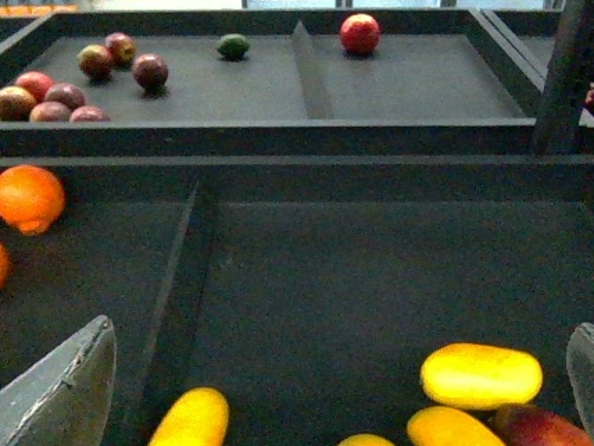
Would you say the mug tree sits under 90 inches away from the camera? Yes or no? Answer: I can't find the mug tree in this picture.
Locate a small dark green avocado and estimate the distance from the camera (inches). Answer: 232,45, 55 inches
